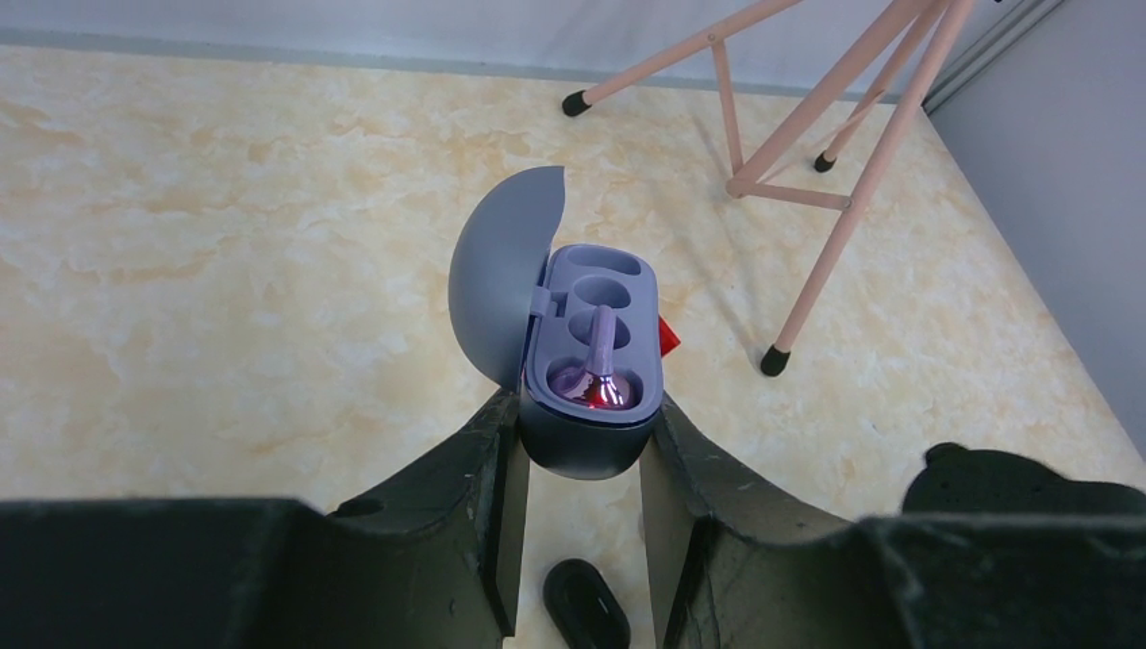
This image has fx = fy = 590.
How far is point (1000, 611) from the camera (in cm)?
3.1
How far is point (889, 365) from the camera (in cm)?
57.2
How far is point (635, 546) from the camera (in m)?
0.401
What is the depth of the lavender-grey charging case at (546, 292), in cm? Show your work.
True span ≈ 6.0 cm
Opposite edges: (485, 196), (644, 447)
Span in pixels = √((644 − 485)² + (447 − 196)²) = 297 px
Distance = focal length × true span ÷ span in pixels = 590 × 6.0 ÷ 297 = 11.9 cm
